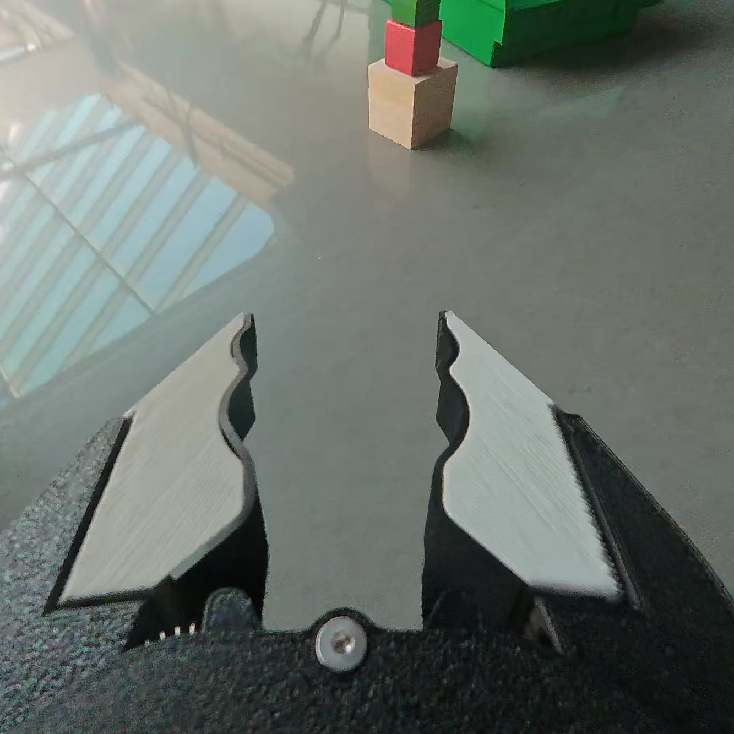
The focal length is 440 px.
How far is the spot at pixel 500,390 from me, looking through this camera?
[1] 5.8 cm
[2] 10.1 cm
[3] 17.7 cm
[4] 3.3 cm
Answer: 2
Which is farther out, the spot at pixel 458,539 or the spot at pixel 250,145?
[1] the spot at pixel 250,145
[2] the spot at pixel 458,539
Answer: 1
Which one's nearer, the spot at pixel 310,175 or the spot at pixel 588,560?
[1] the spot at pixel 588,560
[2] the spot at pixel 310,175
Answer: 1
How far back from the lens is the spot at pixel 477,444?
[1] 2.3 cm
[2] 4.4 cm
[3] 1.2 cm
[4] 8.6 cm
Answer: 4
